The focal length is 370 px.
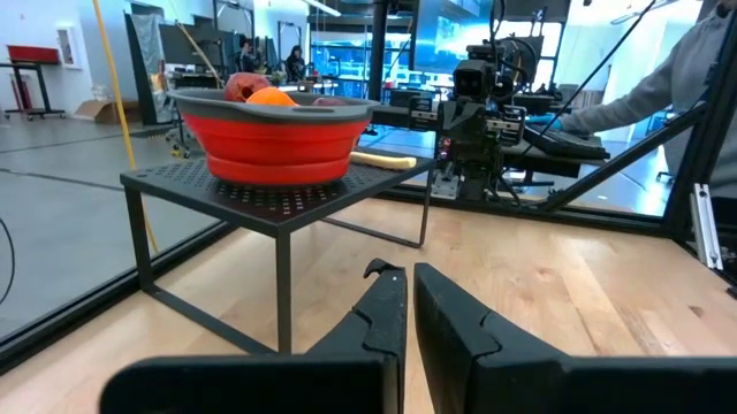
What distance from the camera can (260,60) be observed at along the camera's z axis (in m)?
4.657

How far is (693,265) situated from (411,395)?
0.538 metres

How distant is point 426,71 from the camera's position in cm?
115.6

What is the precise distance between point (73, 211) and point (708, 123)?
3543mm

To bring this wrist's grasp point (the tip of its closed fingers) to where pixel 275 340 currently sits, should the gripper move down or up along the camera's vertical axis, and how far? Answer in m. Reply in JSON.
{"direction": "down", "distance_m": 0.106}

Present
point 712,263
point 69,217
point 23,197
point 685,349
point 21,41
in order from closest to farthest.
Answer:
point 685,349
point 712,263
point 69,217
point 23,197
point 21,41

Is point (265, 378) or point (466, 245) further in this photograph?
point (466, 245)

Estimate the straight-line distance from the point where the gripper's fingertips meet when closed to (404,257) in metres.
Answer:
0.436

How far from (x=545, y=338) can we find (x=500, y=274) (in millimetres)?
134

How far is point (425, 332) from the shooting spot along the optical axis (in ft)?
0.289

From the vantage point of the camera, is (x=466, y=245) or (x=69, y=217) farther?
(x=69, y=217)

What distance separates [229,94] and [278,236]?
16.6cm

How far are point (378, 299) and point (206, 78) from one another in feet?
16.588

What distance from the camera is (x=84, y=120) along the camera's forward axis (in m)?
5.795

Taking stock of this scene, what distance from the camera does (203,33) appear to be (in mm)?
4253

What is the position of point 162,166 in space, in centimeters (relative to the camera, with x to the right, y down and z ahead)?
(-22.8, -4.9, 40.5)

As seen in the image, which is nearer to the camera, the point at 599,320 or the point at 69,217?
the point at 599,320

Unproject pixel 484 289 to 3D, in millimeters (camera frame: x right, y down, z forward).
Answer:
(142, 99, 470)

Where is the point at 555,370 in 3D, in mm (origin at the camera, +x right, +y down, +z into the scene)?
(18, 16, 37)

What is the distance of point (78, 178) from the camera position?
136.99 inches

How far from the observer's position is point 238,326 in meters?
0.373

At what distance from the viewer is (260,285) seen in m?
0.443

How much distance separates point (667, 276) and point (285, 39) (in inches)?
194.57

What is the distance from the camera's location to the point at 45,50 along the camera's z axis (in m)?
4.848

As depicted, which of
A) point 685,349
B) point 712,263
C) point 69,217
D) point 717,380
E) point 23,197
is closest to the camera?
point 717,380

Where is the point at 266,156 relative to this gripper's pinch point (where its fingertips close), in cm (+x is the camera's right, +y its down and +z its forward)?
(-9.6, -6.3, 19.5)

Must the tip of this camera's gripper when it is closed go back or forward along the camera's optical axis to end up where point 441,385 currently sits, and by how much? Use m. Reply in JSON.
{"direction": "back", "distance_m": 0.033}
